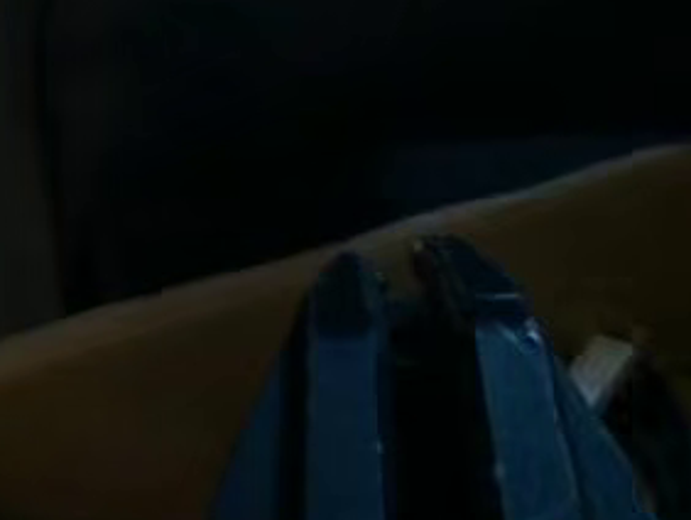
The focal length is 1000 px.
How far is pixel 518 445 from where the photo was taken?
7.3 cm

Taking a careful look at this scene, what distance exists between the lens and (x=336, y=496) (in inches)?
2.99

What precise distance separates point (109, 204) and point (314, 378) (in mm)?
417

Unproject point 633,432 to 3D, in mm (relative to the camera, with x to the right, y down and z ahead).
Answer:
(137, 81, 487)

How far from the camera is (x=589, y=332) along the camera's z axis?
53.5 centimetres

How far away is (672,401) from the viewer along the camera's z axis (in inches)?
19.78

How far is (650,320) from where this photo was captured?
0.559m

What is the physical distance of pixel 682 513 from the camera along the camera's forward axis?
0.423m

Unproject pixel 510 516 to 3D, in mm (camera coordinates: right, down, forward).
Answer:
(11, 17, 70)

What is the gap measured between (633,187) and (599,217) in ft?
0.075

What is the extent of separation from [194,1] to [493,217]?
0.558 ft

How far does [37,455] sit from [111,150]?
0.466 feet

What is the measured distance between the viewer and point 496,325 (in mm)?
80

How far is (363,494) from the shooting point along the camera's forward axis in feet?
0.246

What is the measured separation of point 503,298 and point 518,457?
0.015m

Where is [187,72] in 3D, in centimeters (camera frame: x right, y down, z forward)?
(-7.5, -8.9, 46.2)

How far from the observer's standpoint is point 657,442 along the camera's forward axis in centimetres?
47.3

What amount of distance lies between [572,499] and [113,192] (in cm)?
42.9
